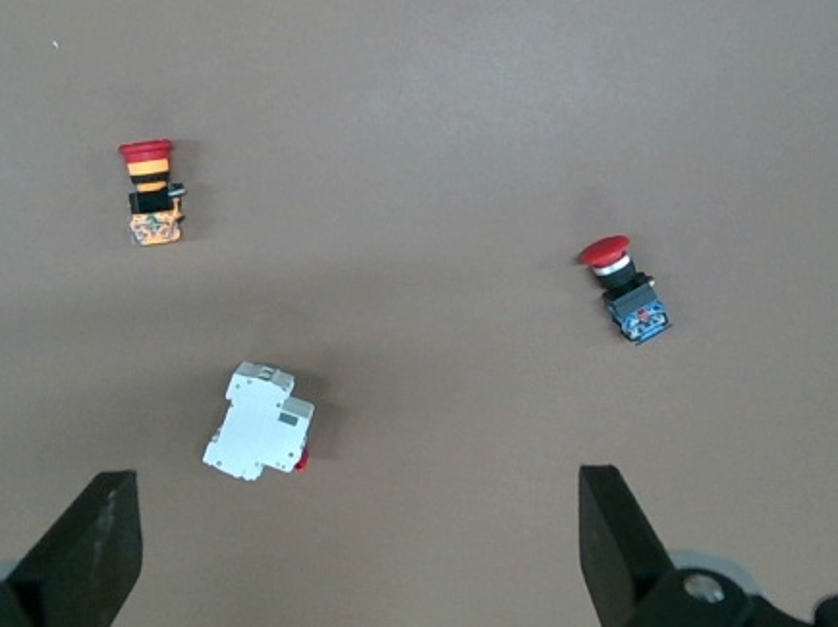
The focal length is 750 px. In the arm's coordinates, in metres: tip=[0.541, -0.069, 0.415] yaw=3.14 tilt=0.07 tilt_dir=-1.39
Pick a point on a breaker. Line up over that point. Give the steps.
Breaker: pixel (259, 423)
Spot straight below the gripper: (396, 259)
Error right in the image ≈ -0.103 m
Error up in the image ≈ -0.117 m
Image right, in the arm's axes = (cos(yaw), sin(yaw)) = (cos(3.14), sin(3.14)) = (-1.000, 0.002)
Image up, in the arm's axes = (-sin(yaw), cos(yaw)) = (-0.002, -1.000)
Move = error right × image right + error up × image up = -0.103 × (-1.000, 0.002) + (-0.117) × (-0.002, -1.000) = (0.103, 0.117) m
Target = tip + move = (0.541, -0.069) + (0.103, 0.117) = (0.644, 0.048) m
Distance to move = √(0.103² + 0.117²) = 0.156 m
Lined up before moving (within 0.02 m)? 0.156 ≥ 0.02, so no
